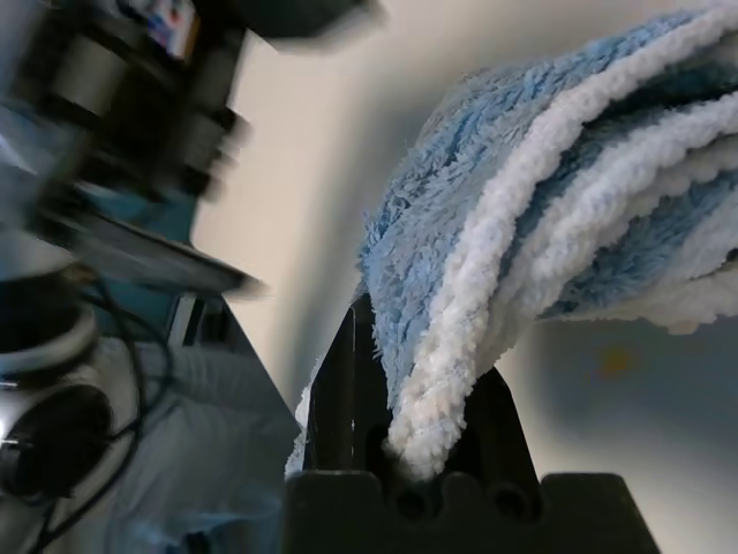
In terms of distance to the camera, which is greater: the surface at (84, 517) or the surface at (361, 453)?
The surface at (84, 517).

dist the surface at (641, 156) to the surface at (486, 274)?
About 0.030 meters.

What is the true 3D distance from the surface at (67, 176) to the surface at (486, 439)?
About 0.149 meters.

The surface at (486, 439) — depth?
About 0.076 meters.

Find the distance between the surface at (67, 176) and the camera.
About 0.146 meters.

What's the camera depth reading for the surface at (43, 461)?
About 0.235 meters.

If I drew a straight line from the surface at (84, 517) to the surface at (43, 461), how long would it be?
About 0.327 meters.

